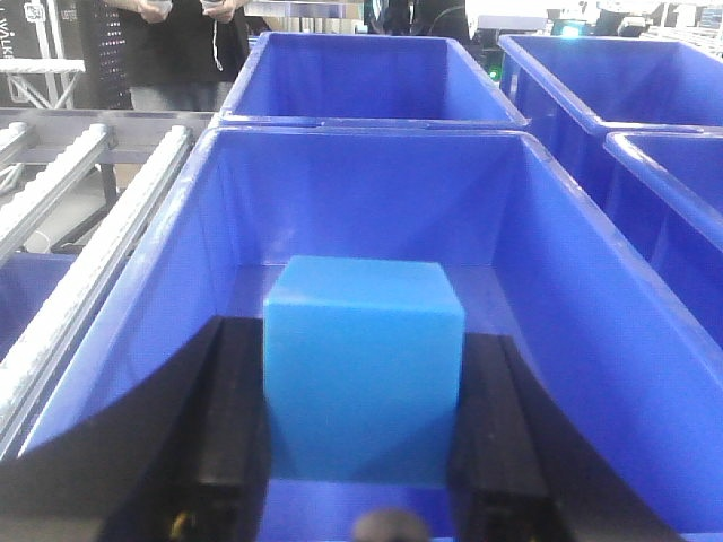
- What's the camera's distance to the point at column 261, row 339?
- 10 centimetres
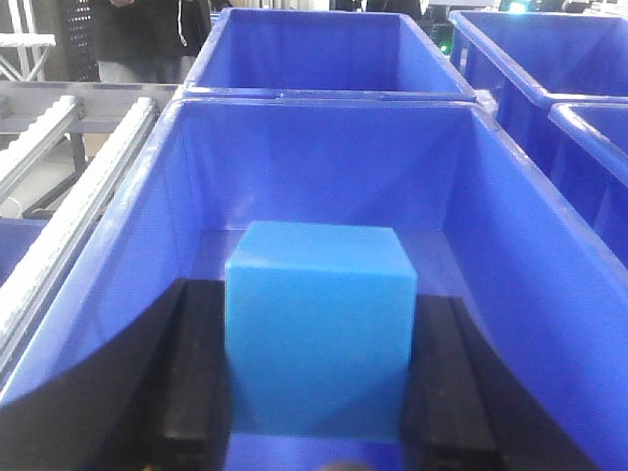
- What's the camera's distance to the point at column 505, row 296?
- 49 centimetres
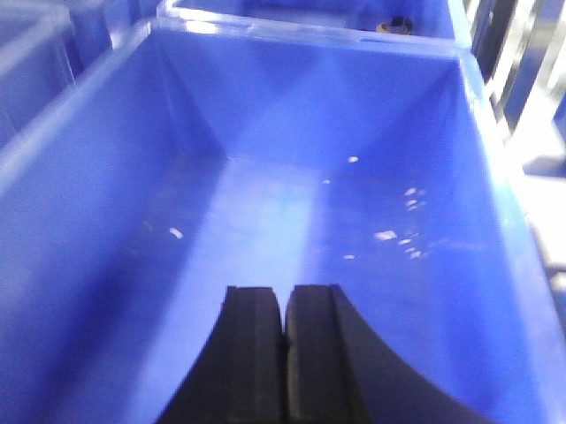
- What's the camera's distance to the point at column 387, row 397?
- 7 centimetres
